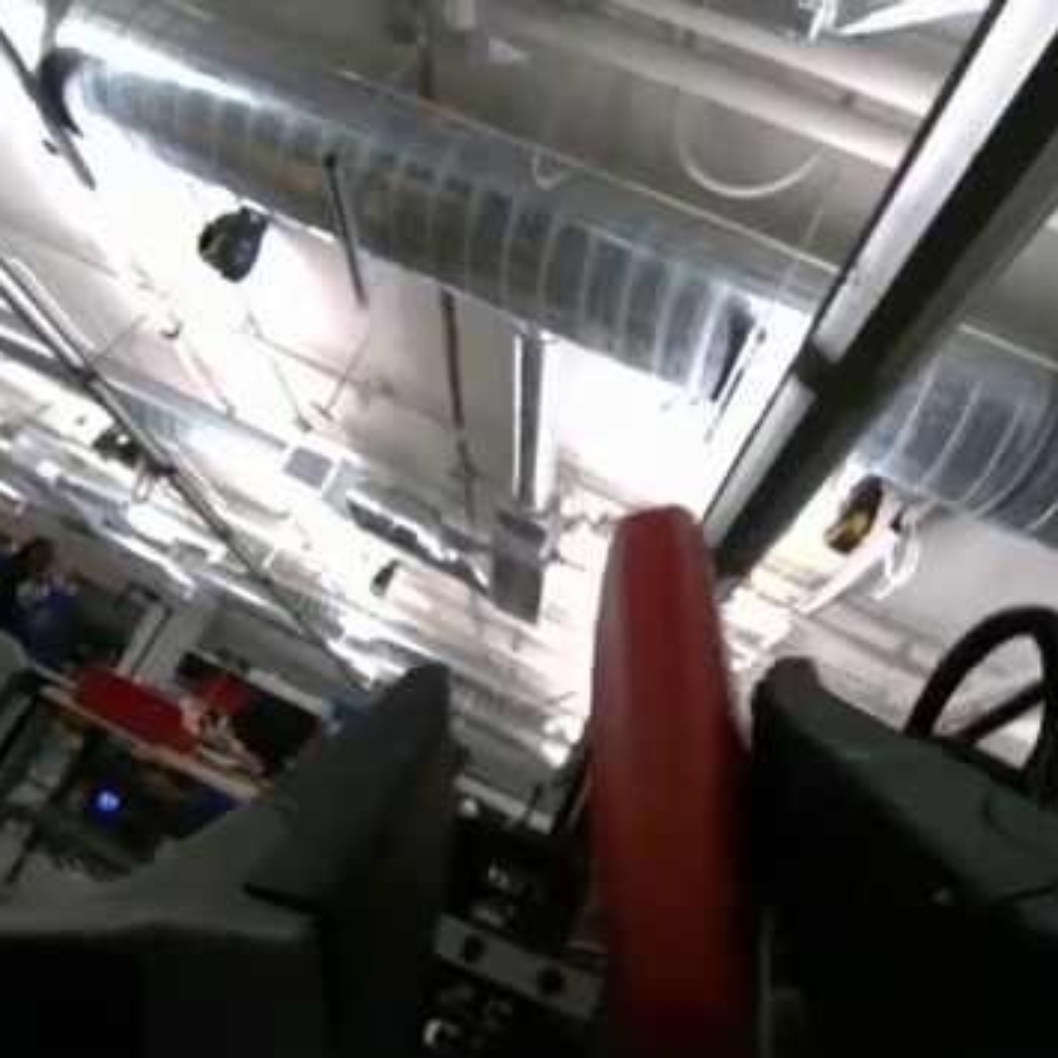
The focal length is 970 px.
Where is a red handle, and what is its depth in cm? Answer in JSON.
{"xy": [663, 758], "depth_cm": 9.3}
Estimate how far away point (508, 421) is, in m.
4.433
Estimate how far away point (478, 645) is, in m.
5.485
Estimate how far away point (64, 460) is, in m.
5.063
